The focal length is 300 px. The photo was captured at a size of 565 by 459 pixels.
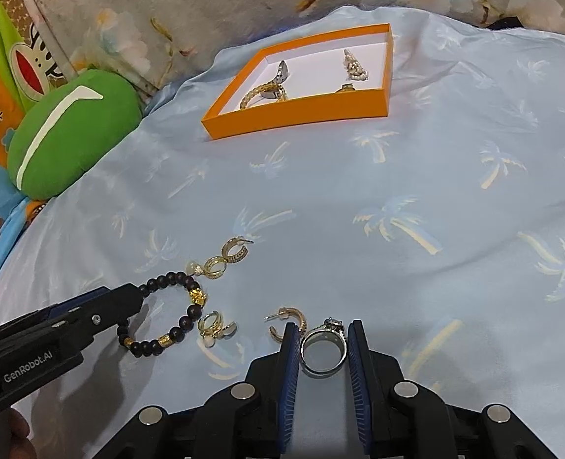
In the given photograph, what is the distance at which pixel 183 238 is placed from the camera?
22.4cm

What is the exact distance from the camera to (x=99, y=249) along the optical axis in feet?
0.883

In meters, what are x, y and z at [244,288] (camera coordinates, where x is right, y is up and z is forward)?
(-0.021, -0.032, 0.168)

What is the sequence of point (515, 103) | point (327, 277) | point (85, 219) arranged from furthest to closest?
point (85, 219) > point (515, 103) > point (327, 277)

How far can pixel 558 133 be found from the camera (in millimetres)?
173

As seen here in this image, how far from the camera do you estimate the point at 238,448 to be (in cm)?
5.8

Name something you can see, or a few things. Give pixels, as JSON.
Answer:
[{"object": "bracelet", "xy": [188, 319]}, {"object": "silver ring", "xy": [323, 358]}, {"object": "half hoop", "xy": [288, 321]}]

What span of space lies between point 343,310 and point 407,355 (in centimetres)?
3.7

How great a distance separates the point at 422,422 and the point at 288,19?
0.576 meters

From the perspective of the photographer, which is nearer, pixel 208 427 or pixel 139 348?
pixel 208 427

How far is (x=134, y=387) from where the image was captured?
5.63 inches

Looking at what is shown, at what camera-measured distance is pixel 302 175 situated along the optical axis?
22.9 centimetres

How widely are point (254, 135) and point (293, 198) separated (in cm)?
13.5

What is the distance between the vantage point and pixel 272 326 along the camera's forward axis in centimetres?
14.4

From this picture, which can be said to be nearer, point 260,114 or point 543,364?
point 543,364

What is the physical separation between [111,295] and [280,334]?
9.9cm

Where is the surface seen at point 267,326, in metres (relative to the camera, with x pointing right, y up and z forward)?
(-0.008, -0.047, 0.145)

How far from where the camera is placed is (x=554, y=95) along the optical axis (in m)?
0.205
